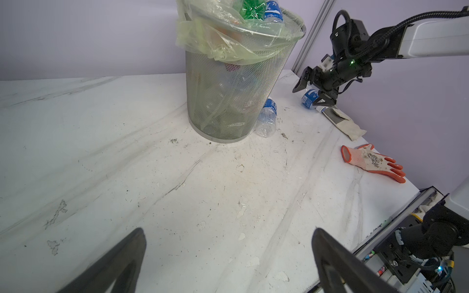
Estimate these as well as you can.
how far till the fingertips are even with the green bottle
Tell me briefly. Close to 33.0 cm.
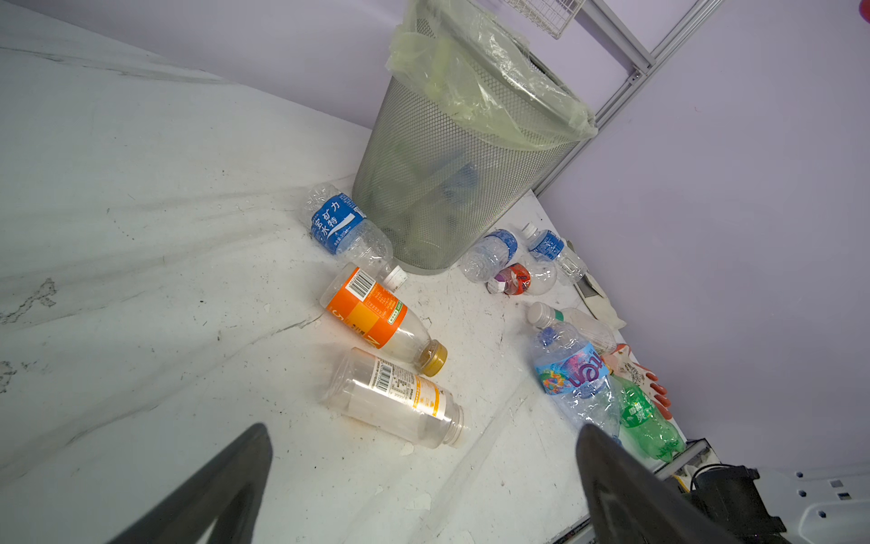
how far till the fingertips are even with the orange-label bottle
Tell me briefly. Close to 22.1 cm.
